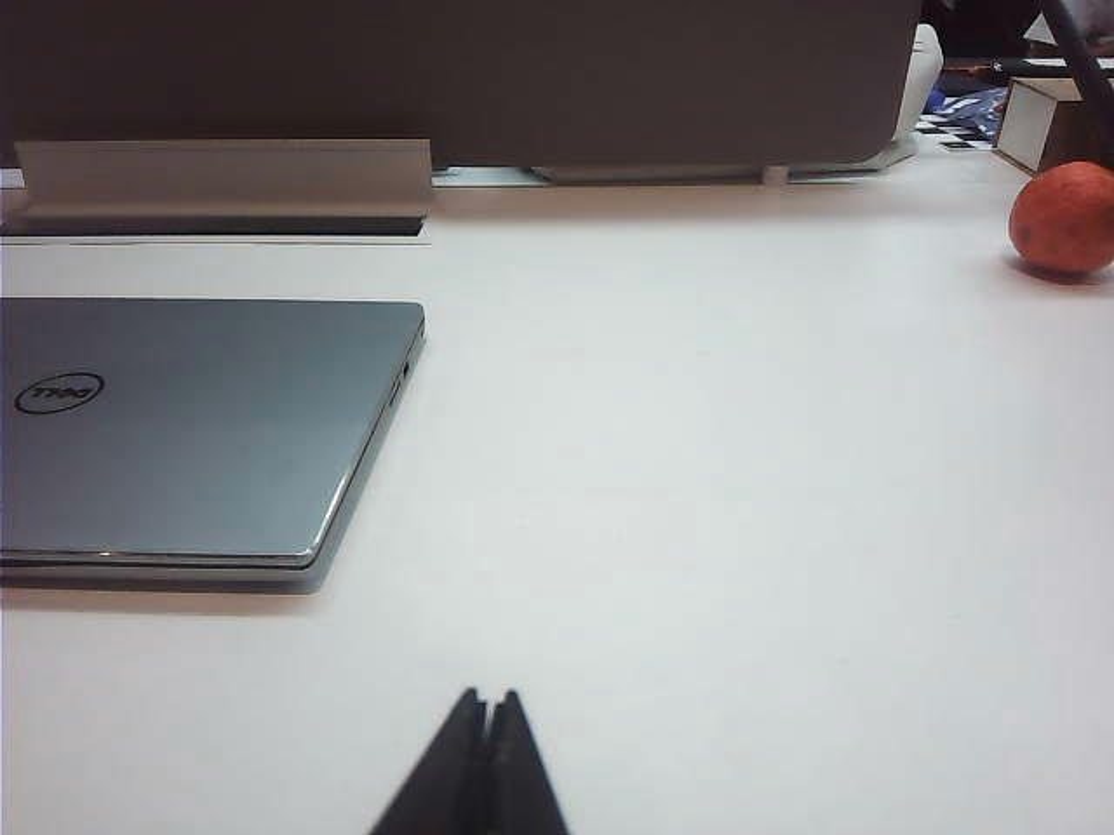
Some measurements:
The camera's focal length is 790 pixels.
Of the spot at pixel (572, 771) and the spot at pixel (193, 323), the spot at pixel (193, 323) is higher.
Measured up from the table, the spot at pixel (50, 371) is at 2.1 centimetres.
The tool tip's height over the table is 14.1 centimetres.
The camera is 22.3 centimetres above the table.
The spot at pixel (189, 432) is 2.0 centimetres above the table.
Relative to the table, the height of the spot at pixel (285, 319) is 2.1 centimetres.
